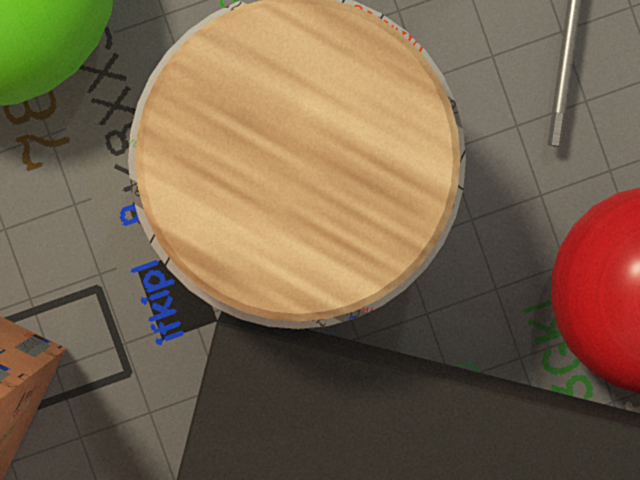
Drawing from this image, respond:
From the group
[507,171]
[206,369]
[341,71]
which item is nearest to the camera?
[341,71]

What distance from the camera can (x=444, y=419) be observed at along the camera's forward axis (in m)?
0.440

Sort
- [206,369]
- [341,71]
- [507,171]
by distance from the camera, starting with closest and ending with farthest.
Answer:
[341,71] < [206,369] < [507,171]

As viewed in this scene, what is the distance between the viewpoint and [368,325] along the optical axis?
1.607 ft

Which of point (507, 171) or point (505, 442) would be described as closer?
point (505, 442)

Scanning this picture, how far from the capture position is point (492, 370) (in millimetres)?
491

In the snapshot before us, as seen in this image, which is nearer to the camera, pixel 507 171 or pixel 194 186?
pixel 194 186

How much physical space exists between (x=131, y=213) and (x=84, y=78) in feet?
0.141

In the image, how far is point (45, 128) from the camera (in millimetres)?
485

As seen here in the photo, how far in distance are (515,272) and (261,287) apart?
0.129 metres

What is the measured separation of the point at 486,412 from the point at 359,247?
0.081 meters

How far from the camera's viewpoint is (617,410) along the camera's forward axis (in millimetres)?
481

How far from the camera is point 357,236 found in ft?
1.262

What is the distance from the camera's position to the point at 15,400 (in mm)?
409

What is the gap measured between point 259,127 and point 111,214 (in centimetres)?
11.6

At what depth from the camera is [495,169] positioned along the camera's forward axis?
1.605ft

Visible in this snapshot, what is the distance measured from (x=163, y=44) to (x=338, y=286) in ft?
0.437

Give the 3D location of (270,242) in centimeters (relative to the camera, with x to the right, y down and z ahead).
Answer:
(-1.2, 0.1, 38.4)

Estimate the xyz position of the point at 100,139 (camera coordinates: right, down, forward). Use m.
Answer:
(-0.066, -0.030, 0.486)

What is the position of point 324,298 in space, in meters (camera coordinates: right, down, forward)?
(0.001, 0.014, 0.385)

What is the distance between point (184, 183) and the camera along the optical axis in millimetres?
383

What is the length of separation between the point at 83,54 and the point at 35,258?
2.87 inches

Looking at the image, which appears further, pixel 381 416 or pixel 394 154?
pixel 381 416
